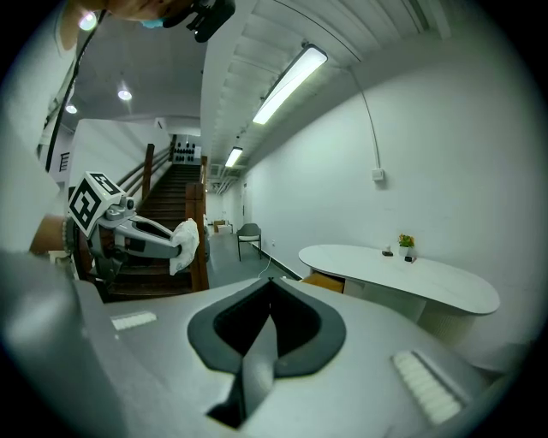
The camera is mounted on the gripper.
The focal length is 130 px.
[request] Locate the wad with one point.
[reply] (186, 244)
